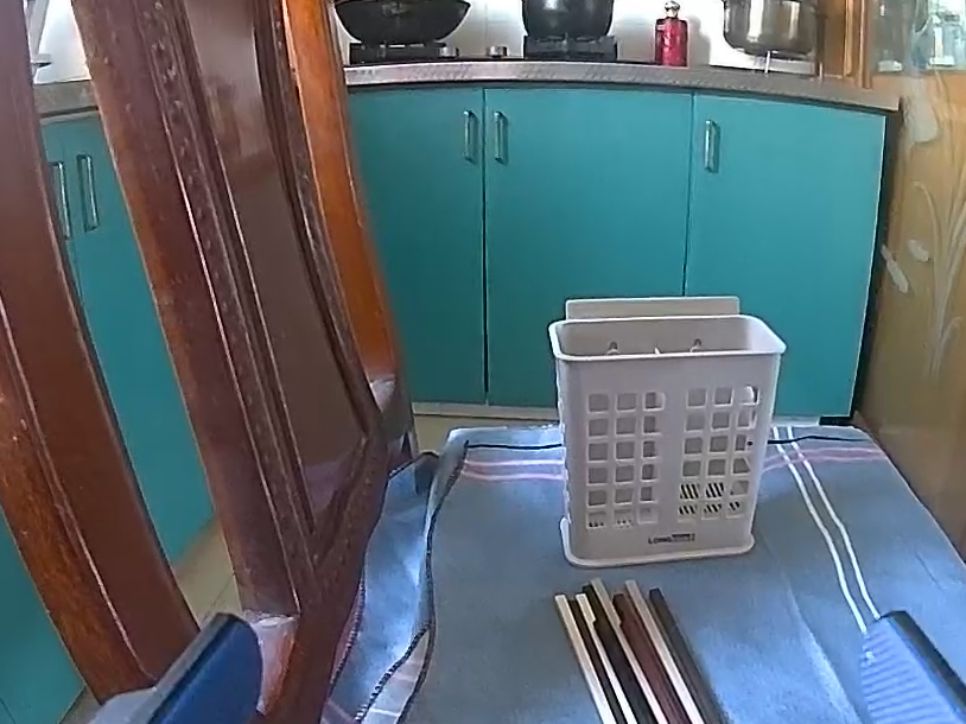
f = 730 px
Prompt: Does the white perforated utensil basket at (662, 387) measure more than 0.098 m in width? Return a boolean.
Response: true

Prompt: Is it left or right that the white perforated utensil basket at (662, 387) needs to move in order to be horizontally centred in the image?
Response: left

